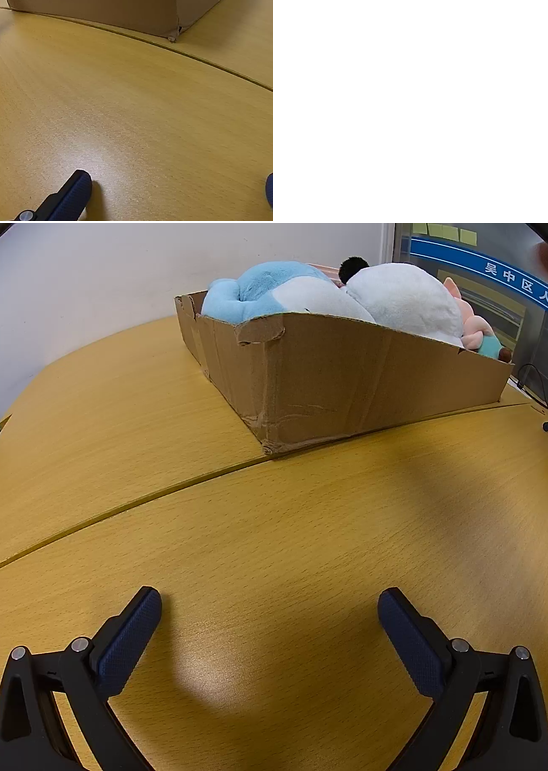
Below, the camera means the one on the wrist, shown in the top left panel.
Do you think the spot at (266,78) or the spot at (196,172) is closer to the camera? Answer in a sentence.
The spot at (196,172) is closer to the camera.

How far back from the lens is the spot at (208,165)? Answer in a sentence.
That's 4.5 inches.

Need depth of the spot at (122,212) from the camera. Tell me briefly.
4.2 inches from the camera.

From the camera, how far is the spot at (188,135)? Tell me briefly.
Around 5.0 inches.

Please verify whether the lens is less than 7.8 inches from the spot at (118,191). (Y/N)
Y.

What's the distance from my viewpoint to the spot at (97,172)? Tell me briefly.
Estimated at 4.8 inches.

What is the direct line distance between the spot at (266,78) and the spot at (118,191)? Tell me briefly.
Close to 5.6 inches.

